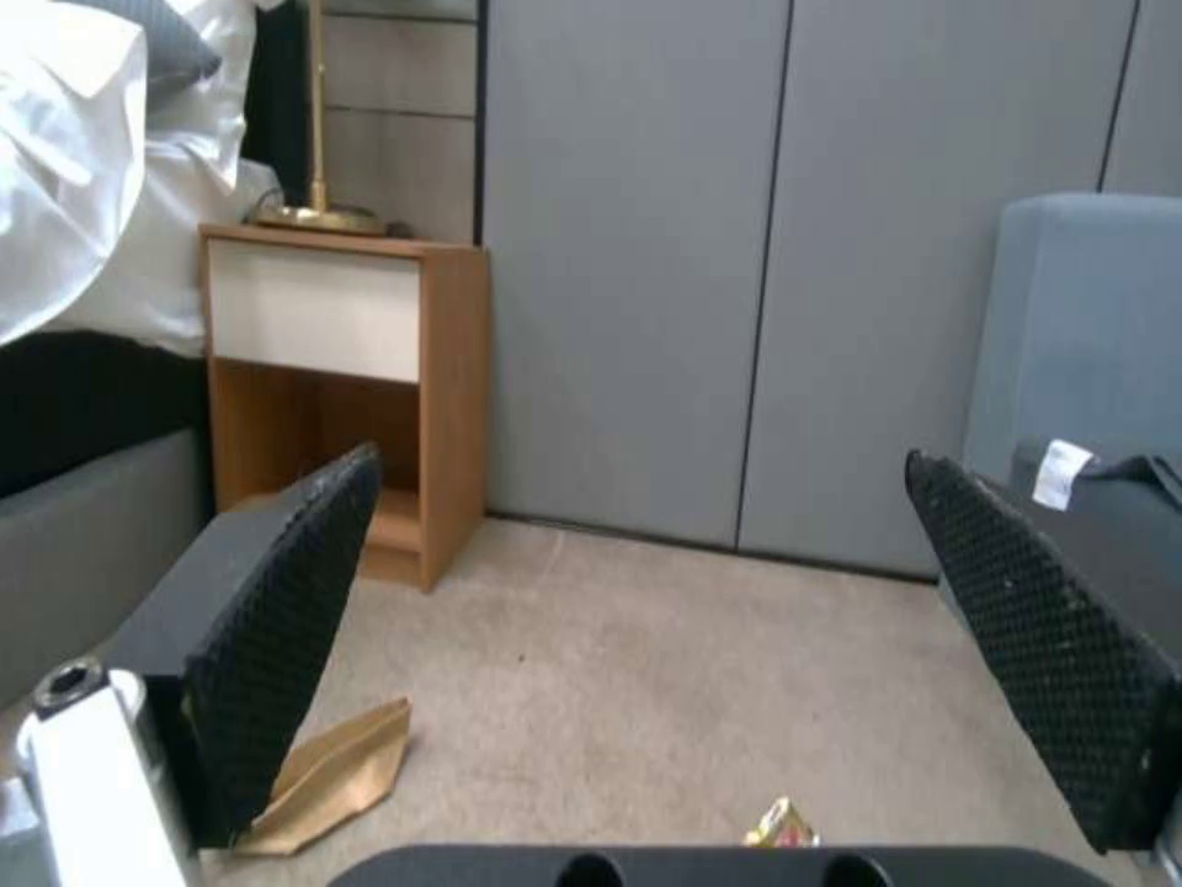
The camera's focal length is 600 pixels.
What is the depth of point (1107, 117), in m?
0.980
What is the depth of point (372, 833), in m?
0.609
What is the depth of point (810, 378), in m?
1.182
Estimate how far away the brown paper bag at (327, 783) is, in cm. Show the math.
True span: about 9.3 cm
Edges: (303, 744), (350, 820)
Apparent span = sqrt((350 - 303)^2 + (820 - 744)^2) = 89 px
Distance = focal length * true span / apparent span = 600 * 9.3 / 89 = 62.7 cm
